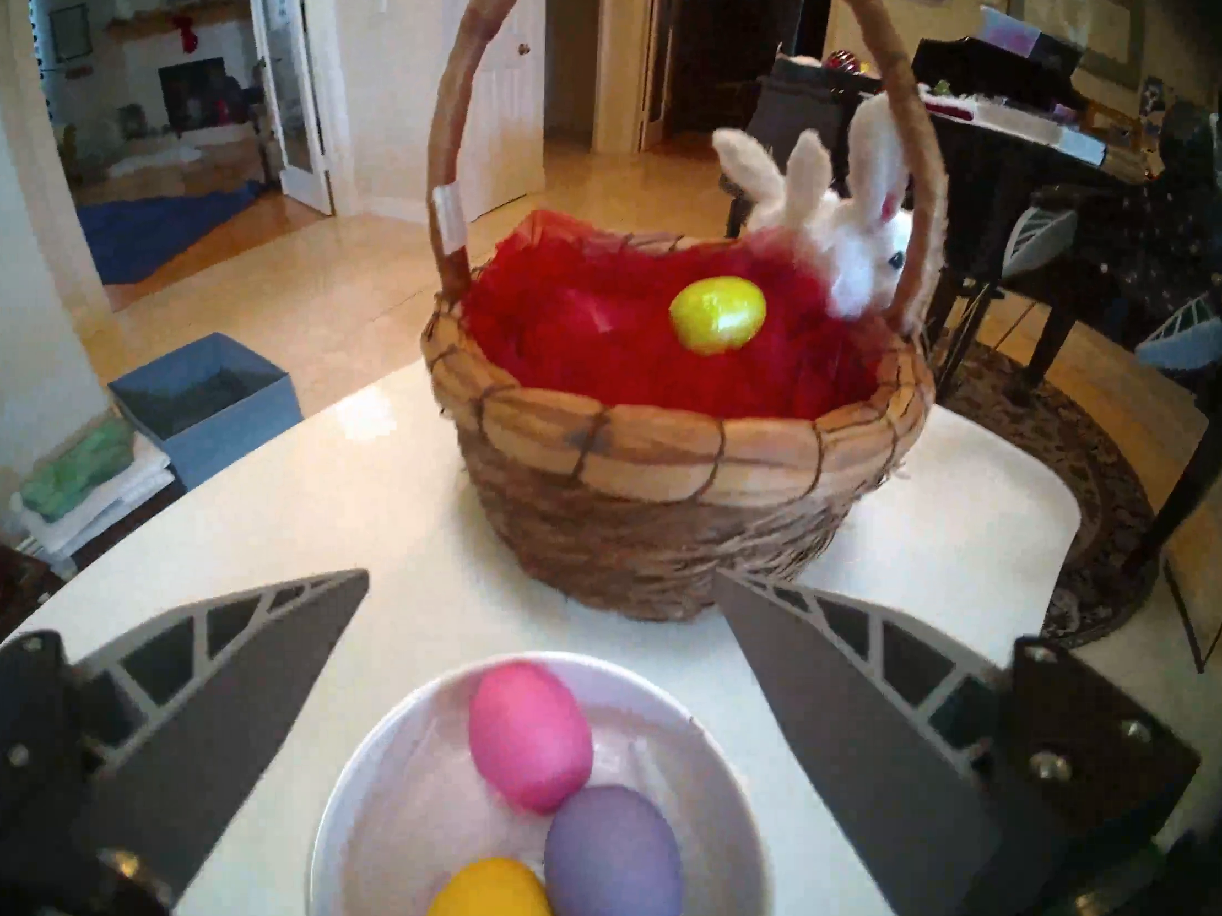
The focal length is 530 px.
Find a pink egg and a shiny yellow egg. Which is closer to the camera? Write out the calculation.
Pink egg: pixel (528, 735), depth ~ 16.3 cm
Shiny yellow egg: pixel (719, 315), depth ~ 22.9 cm
Comparison: 16.3 < 22.9
Answer: pink egg
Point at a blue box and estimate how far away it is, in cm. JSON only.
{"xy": [207, 396], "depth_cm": 140.9}
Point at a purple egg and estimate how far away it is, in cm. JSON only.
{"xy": [612, 875], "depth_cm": 13.4}
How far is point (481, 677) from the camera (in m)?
0.19
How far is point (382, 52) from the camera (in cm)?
260.1
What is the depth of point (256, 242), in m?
2.87
